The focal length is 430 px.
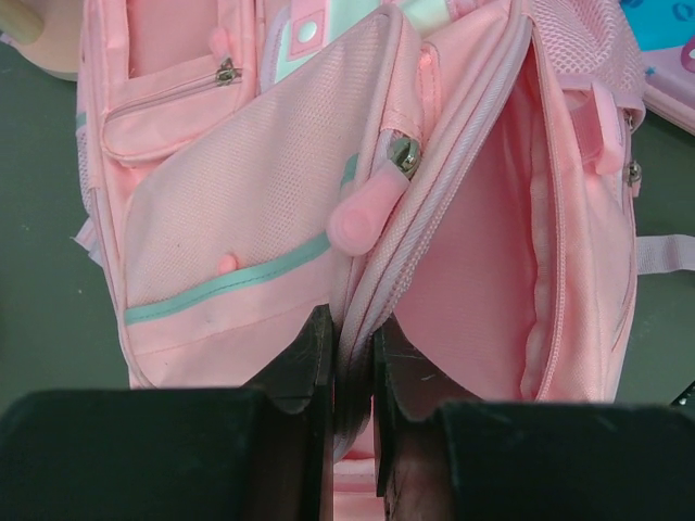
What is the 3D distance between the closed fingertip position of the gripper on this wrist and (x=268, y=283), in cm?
5.8

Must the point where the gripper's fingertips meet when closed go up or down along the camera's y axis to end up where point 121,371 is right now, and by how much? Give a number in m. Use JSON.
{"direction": "down", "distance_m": 0.072}

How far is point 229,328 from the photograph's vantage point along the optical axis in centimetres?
20.0

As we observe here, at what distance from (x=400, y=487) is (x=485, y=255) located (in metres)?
0.160

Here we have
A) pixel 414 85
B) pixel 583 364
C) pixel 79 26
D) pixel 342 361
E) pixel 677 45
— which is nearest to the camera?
pixel 342 361

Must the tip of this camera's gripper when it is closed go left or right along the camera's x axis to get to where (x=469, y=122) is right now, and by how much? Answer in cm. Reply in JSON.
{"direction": "right", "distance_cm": 3.4}

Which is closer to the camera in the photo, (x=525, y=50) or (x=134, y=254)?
(x=525, y=50)

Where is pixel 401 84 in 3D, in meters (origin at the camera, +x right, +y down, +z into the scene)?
(0.016, -0.058, 0.138)

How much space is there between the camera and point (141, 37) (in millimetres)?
279

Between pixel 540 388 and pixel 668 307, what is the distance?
0.613 feet

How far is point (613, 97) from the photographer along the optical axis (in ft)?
0.629

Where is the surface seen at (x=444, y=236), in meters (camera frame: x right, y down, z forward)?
(0.046, -0.013, 0.212)

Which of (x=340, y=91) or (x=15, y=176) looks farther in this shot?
(x=15, y=176)

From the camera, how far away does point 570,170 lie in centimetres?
15.5

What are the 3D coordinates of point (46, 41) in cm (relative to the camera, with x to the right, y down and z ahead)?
(-27.9, -20.0, 38.2)

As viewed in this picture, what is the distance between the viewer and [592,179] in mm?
187

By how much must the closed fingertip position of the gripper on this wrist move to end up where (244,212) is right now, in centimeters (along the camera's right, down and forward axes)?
(-5.2, -4.2, 5.0)

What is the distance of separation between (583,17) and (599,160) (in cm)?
8.7

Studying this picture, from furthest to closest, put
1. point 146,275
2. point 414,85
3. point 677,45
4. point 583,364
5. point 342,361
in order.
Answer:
1. point 677,45
2. point 146,275
3. point 583,364
4. point 414,85
5. point 342,361

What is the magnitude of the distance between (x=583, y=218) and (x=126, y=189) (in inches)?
9.68

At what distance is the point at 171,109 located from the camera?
0.248m

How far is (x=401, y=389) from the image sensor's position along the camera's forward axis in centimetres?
7.7

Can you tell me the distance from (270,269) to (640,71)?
21.7 centimetres

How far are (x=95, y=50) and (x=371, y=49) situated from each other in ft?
0.700

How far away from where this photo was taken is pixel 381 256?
117 millimetres

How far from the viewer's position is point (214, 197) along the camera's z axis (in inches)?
8.22
